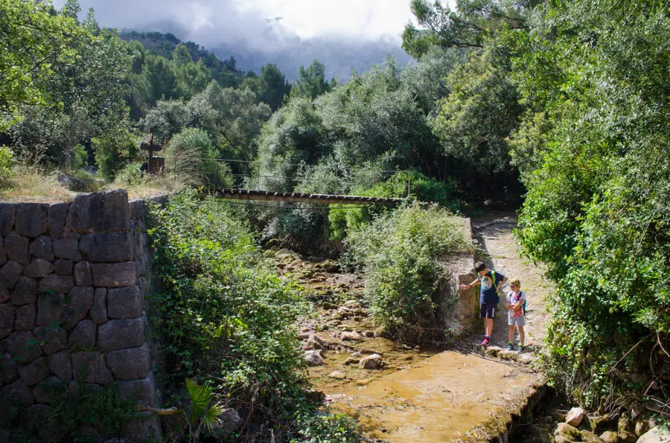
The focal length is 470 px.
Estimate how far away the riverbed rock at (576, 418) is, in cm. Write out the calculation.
Edges: (579, 406), (571, 426)
Actual size ≈ 27.0 cm
Size in the image = √((579 - 571)² + (426 - 406)²) = 22 px
Distance from the camera = focal length · actual size / size in the image = 470 · 27.0 / 22 = 576.8 cm
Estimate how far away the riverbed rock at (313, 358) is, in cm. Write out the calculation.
Edges: (303, 358), (323, 358)
Actual size ≈ 37.1 cm
Size in the image = 323 - 303 = 20 px
Distance from the camera = focal length · actual size / size in the image = 470 · 37.1 / 20 = 871.9 cm
